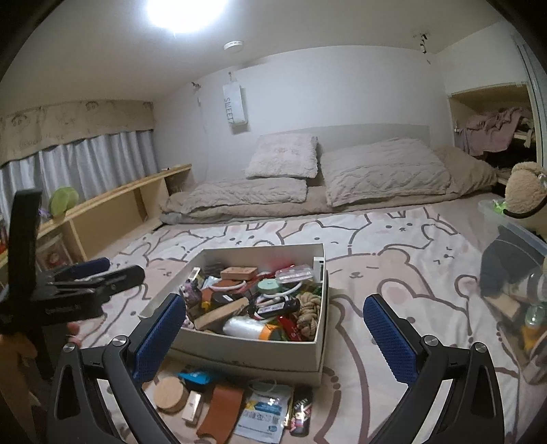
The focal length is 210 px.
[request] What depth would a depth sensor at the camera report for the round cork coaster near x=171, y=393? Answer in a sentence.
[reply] From where the picture was taken, the round cork coaster near x=171, y=393 is about 23.4cm away.
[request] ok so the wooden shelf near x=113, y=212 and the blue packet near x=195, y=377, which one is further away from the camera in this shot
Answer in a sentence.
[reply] Comparing the wooden shelf near x=113, y=212 with the blue packet near x=195, y=377, the object at greater depth is the wooden shelf.
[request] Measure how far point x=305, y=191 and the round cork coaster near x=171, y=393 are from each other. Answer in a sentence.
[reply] The straight-line distance between point x=305, y=191 and the round cork coaster near x=171, y=393 is 94.1cm.
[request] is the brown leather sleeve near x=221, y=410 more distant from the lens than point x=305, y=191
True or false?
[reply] false
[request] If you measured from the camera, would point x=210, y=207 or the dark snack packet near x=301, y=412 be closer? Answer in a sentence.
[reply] Comparing point x=210, y=207 with the dark snack packet near x=301, y=412, the nearer to the camera is the dark snack packet near x=301, y=412.
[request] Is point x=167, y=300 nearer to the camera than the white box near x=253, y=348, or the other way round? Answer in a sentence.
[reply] In the comparison between the white box near x=253, y=348 and point x=167, y=300, the closer to the camera is point x=167, y=300.
